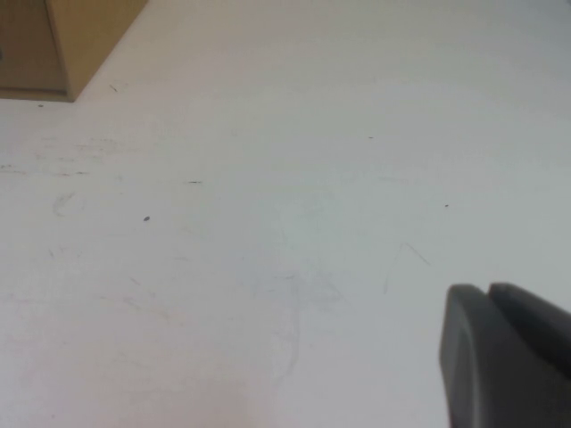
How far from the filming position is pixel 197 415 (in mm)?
240

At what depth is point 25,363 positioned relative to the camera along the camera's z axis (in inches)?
10.24

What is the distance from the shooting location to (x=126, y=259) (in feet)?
1.028

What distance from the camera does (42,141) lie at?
0.407 m

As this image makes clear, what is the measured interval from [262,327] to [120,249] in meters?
0.103

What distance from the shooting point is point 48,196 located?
1.172ft

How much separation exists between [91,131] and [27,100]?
0.081 m

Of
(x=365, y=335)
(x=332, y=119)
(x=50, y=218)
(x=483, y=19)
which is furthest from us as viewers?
(x=483, y=19)

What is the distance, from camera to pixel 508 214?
0.346m

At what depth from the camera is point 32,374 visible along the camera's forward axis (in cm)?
25.5

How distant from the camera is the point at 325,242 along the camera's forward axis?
32.6 cm

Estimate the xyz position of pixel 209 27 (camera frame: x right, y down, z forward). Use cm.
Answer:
(-7.4, -20.6, 57.8)

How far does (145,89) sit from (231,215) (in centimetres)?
18.9

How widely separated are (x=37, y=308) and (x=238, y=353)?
11.1 centimetres

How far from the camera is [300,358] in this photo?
0.263 metres

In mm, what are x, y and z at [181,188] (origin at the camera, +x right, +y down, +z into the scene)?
(-66, -21, 365)

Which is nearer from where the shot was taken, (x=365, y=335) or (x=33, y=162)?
(x=365, y=335)

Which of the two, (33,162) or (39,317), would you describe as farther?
(33,162)

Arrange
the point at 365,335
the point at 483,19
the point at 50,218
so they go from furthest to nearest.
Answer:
the point at 483,19 → the point at 50,218 → the point at 365,335

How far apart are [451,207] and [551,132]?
0.136 m

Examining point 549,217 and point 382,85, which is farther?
point 382,85

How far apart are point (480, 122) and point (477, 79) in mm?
77

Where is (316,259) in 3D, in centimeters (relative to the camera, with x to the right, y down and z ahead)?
(2.2, 2.3, 31.5)
